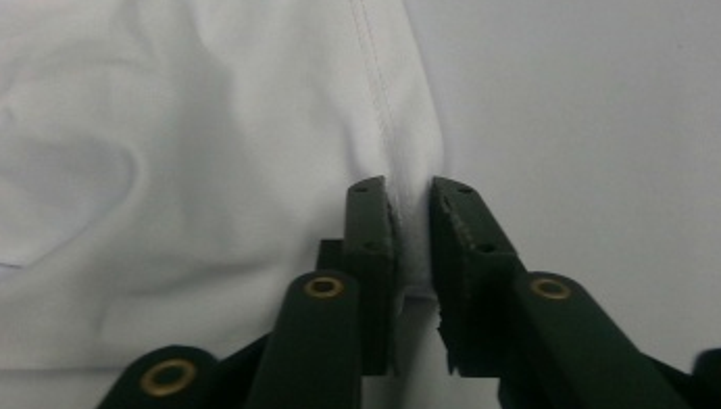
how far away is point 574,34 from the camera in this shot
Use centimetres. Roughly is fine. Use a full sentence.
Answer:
Point 574,34 has a depth from the camera of 14 centimetres.
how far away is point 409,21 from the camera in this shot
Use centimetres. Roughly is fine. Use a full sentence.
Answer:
Point 409,21 has a depth from the camera of 13 centimetres.
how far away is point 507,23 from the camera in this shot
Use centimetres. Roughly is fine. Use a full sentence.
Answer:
Point 507,23 has a depth from the camera of 14 centimetres.
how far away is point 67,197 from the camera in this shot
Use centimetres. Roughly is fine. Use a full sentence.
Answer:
Point 67,197 has a depth from the camera of 10 centimetres.
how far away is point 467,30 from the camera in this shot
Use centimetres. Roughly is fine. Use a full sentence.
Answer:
Point 467,30 has a depth from the camera of 14 centimetres.
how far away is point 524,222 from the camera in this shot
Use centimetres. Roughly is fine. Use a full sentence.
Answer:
Point 524,222 has a depth from the camera of 12 centimetres.
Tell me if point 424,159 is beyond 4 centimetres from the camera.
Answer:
Yes.
